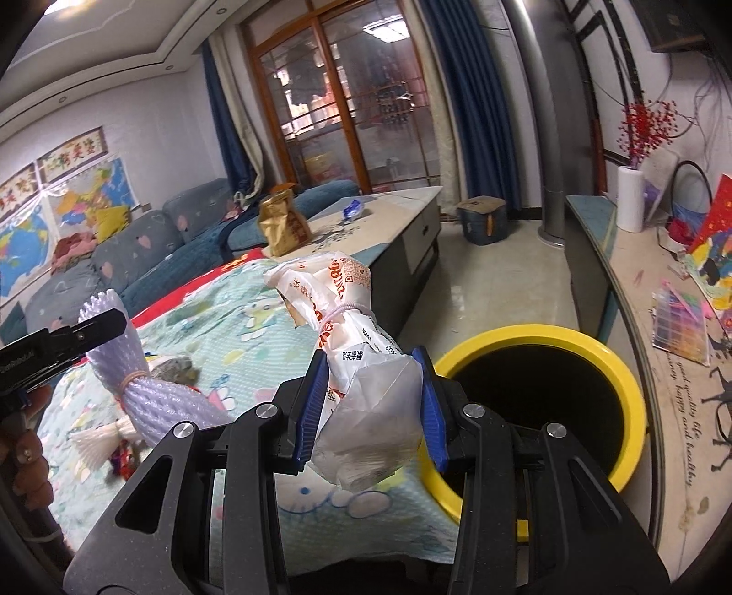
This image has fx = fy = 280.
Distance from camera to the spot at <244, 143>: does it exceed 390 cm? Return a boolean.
False
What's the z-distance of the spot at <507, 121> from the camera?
142.0 cm
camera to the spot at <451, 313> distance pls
120.7 cm
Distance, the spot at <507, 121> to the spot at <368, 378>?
197.3 cm
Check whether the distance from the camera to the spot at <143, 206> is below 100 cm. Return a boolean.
False
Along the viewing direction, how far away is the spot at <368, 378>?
10.0 cm
